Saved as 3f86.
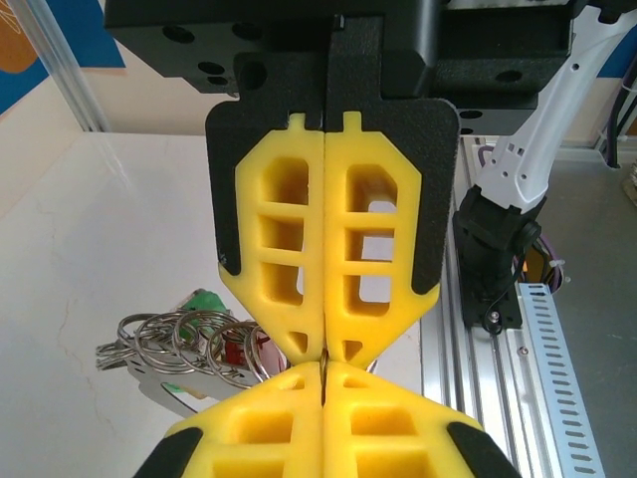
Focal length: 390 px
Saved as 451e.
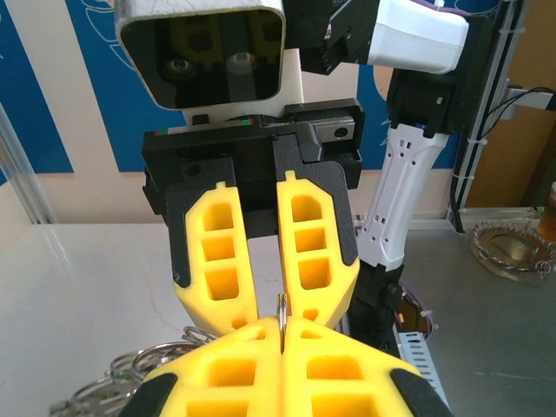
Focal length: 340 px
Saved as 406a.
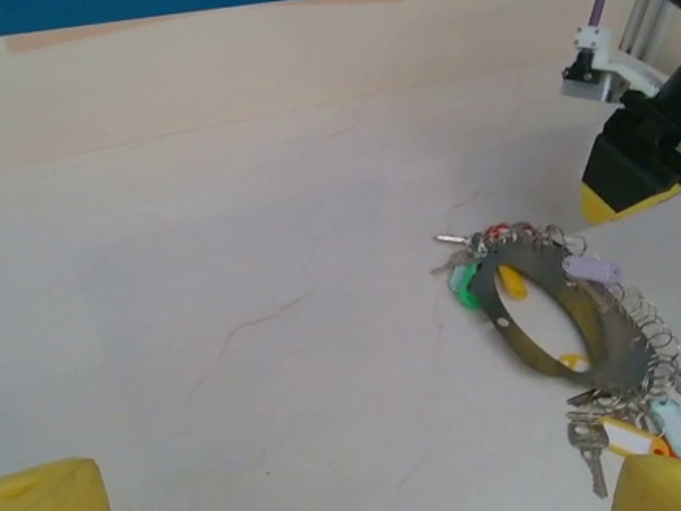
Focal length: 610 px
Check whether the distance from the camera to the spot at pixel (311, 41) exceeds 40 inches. No
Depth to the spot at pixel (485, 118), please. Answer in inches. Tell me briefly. Roughly 28.1 inches from the viewpoint.
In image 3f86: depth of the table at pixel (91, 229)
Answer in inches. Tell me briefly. 25.2 inches, roughly.
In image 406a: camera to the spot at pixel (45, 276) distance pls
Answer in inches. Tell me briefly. 19.2 inches or so.
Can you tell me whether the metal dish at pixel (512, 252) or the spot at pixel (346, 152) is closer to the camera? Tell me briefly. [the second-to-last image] It looks like the spot at pixel (346, 152) is nearer.
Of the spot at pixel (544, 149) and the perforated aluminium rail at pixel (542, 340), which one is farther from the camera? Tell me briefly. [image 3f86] That would be the perforated aluminium rail at pixel (542, 340).
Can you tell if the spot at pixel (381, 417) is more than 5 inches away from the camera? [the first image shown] No
